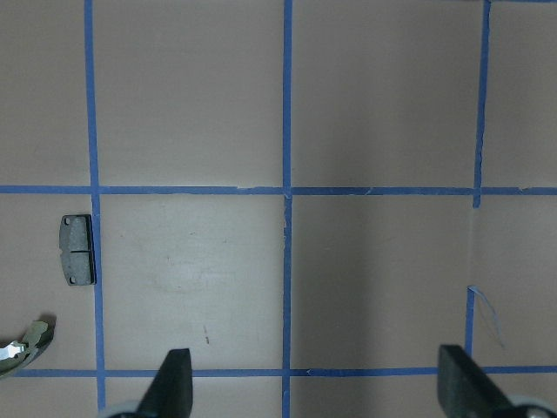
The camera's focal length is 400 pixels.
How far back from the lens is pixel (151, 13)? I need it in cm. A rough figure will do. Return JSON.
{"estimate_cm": 49}
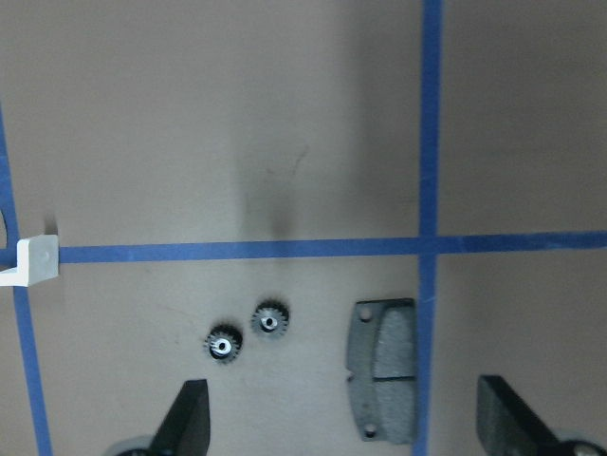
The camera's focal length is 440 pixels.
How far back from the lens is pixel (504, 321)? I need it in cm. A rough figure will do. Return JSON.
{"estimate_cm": 25}
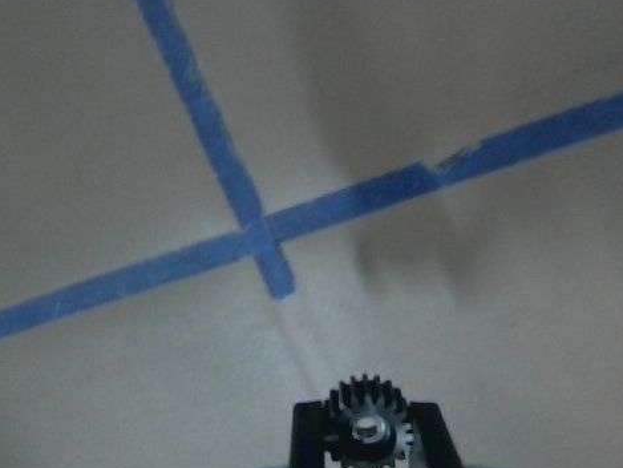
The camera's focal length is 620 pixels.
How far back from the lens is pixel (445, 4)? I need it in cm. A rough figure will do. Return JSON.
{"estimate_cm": 16}
